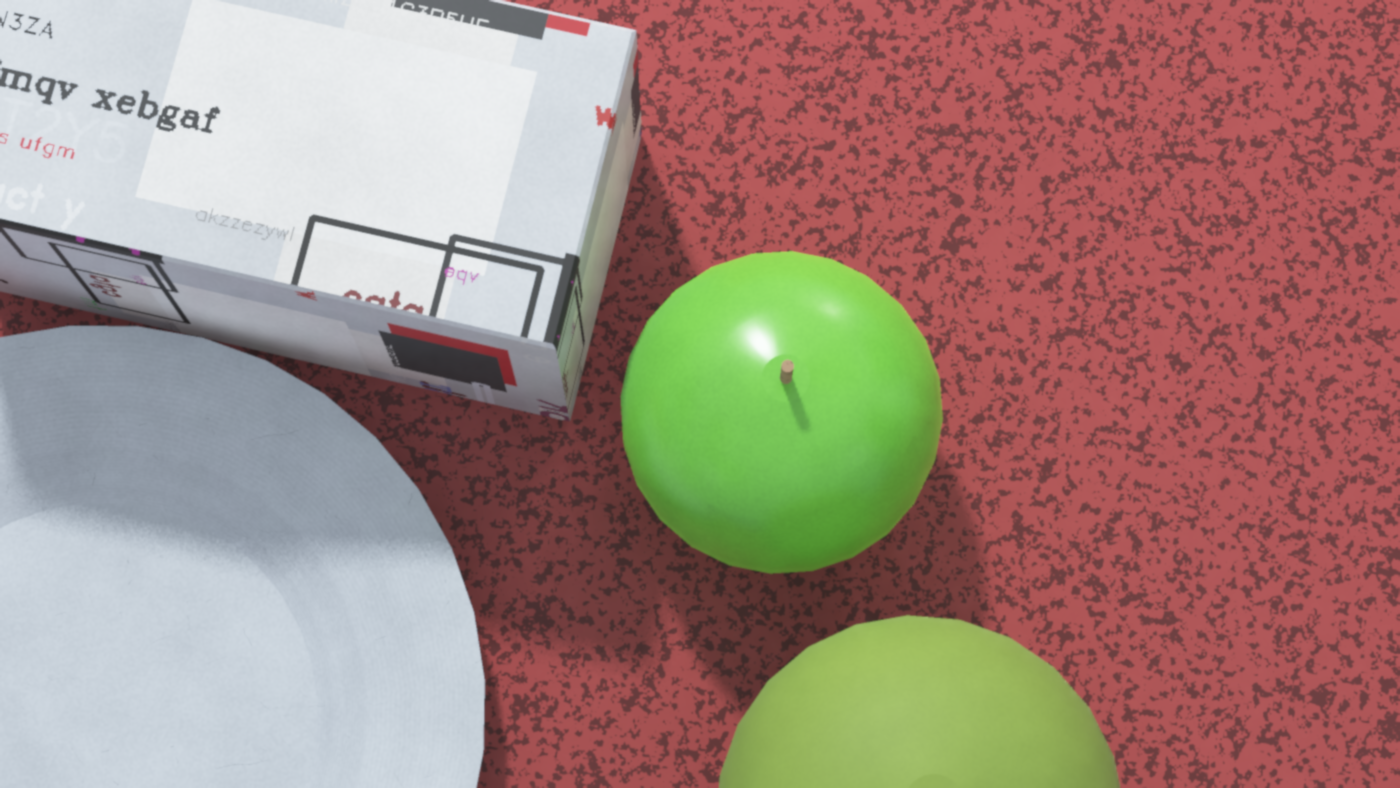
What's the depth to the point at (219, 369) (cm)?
Approximately 60.4 cm.
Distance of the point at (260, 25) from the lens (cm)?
That's 56.7 cm.
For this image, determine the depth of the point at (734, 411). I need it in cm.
Around 55.6 cm.
